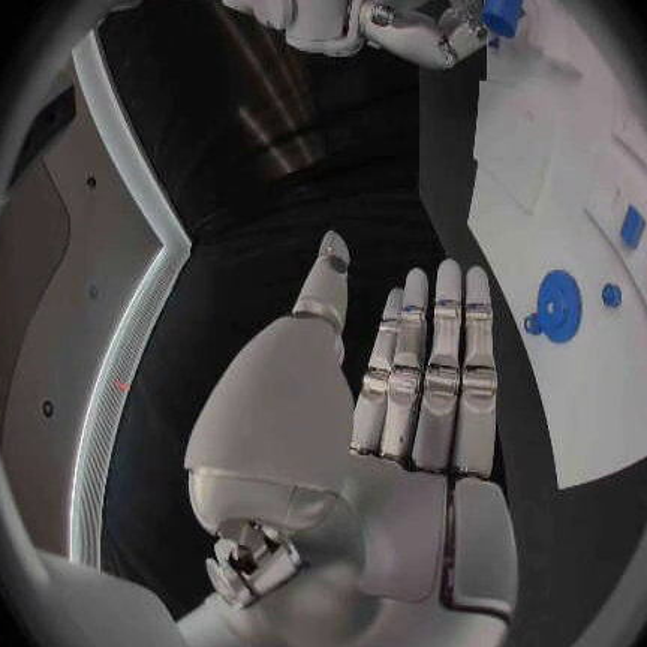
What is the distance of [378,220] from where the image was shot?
95.1 centimetres

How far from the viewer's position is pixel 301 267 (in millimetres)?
1001

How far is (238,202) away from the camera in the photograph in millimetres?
1301

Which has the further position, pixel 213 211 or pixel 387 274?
pixel 213 211

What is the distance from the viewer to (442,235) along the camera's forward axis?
1.576 feet

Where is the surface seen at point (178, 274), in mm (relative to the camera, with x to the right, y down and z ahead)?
(-1312, -363, 1589)

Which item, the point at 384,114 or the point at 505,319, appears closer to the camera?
the point at 505,319

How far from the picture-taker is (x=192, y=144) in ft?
3.397

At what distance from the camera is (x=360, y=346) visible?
716mm

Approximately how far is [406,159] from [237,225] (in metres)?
1.213

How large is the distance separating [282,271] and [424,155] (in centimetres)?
77.1

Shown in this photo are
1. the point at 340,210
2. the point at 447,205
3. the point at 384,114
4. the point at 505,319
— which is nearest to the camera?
the point at 505,319

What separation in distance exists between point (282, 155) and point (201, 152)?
0.603m

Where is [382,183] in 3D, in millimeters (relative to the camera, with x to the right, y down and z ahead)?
(317, -627, 1008)

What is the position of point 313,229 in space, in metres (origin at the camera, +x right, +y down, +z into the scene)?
(-0.057, -0.415, 1.091)

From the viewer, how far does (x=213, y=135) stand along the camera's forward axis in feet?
3.231

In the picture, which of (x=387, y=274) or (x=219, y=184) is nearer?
(x=387, y=274)

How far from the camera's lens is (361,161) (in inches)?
37.68

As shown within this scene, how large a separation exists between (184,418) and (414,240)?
132.8 cm

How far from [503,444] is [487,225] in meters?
0.308

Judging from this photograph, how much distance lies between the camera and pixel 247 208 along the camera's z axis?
1318mm

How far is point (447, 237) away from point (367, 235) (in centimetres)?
51.9

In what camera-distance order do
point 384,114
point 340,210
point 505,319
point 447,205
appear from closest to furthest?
point 505,319, point 447,205, point 384,114, point 340,210
